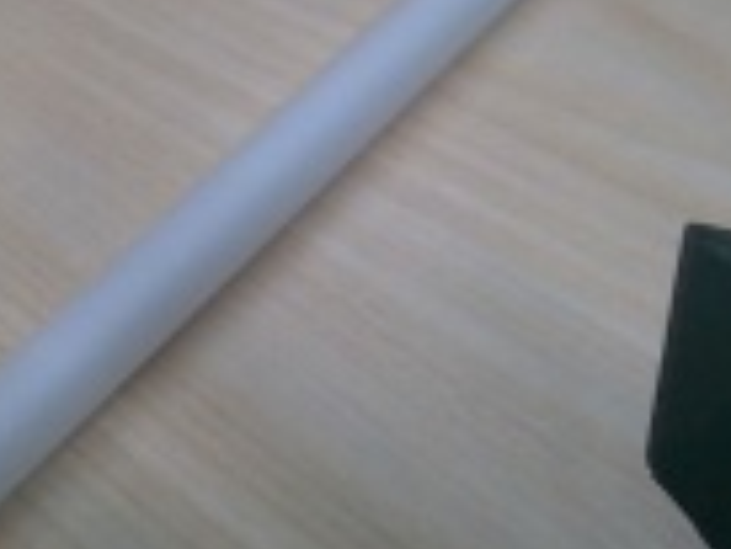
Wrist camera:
<question>How far is the spot at column 66, row 338 from where the picture was taken? Use inches.</question>
<answer>5.3 in.</answer>
<question>Estimate the distance between the camera and the spot at column 541, row 93. Use inches.</question>
<answer>6.6 in.</answer>
<question>Is distance camera to the spot at column 360, row 541 smaller than 3 in? Write 1 for yes and 0 for no.</question>
<answer>0</answer>
<question>Measure the spot at column 237, row 23 to the spot at column 696, row 173, straight line. Use inches.</question>
<answer>2.6 in.</answer>
<question>From the camera, how far is the spot at column 696, row 173? Use inches.</question>
<answer>6.4 in.</answer>
<question>Identify whichever of the spot at column 477, row 125 and the spot at column 418, row 487 lies farther from the camera.</question>
<answer>The spot at column 477, row 125.</answer>
<question>Depth of the spot at column 237, row 23 from the viewer? Use inches.</question>
<answer>6.7 in.</answer>
